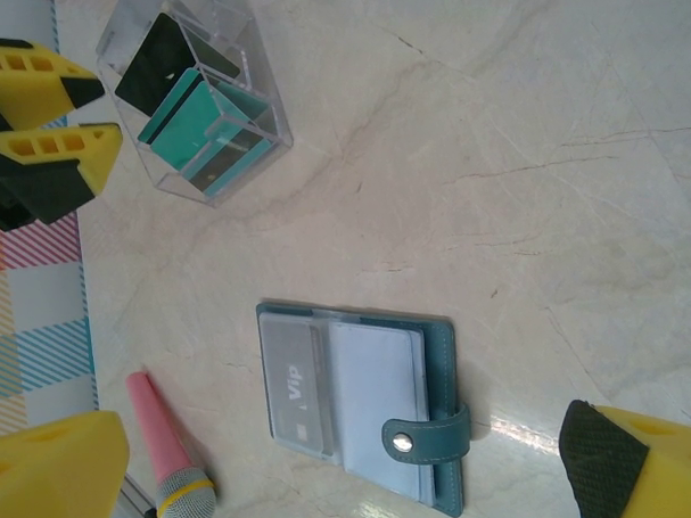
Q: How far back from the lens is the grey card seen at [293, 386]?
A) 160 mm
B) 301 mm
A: B
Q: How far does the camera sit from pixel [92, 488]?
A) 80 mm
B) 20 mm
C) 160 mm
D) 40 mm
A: A
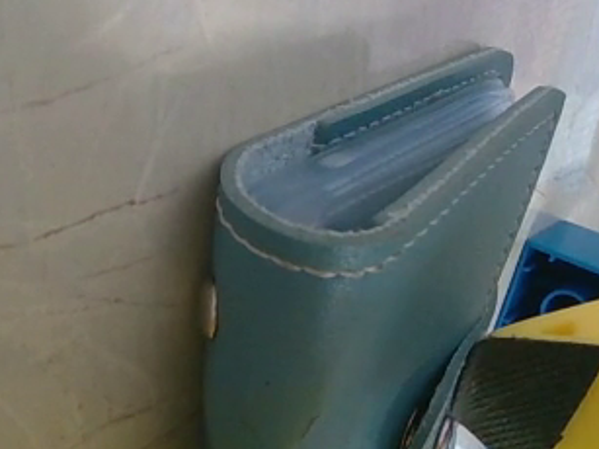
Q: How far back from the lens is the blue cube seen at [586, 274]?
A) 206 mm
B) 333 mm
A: A
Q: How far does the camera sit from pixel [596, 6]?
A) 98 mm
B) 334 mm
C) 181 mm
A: C
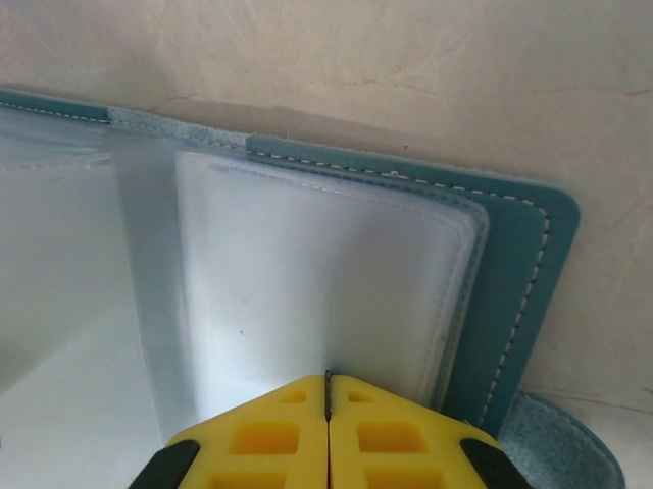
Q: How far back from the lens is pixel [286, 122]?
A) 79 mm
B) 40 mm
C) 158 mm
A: A
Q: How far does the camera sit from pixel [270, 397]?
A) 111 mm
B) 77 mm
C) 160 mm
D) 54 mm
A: B
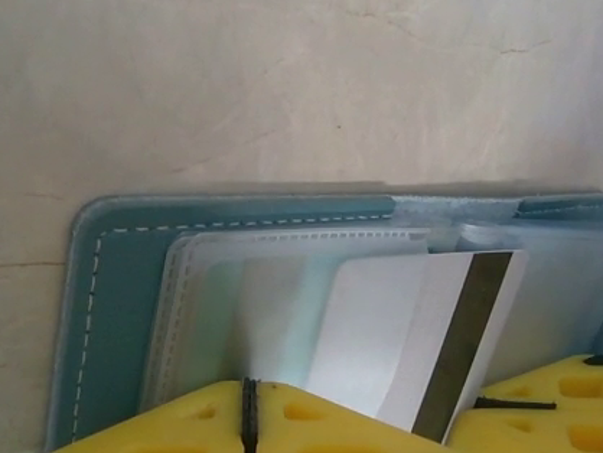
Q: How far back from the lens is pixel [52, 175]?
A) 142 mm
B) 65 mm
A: B
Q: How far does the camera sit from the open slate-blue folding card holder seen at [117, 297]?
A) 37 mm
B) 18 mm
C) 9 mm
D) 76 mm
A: D
